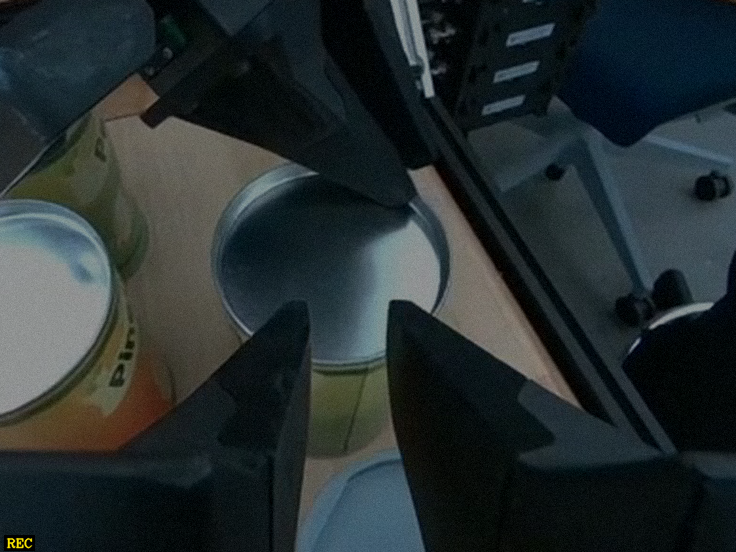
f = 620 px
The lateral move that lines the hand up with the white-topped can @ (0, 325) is 9.0 cm to the left.
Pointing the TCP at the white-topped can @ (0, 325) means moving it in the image down.
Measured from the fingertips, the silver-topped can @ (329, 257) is 6.6 cm away.
